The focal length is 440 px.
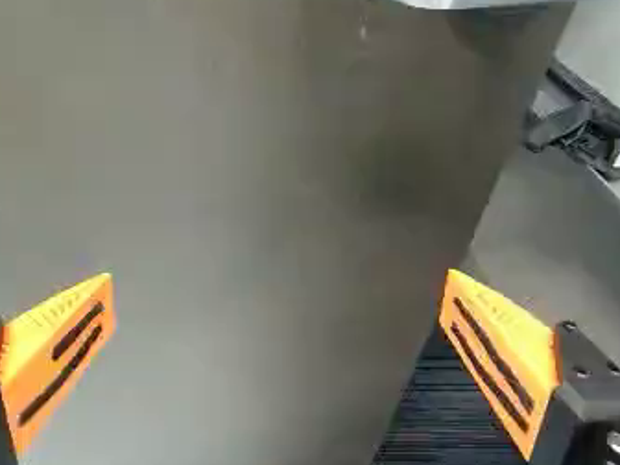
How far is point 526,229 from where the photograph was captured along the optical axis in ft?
3.67

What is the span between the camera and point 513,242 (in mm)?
1166

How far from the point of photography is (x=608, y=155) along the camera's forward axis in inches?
26.31

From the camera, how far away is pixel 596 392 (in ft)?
0.37

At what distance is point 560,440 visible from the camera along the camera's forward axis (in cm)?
12.2
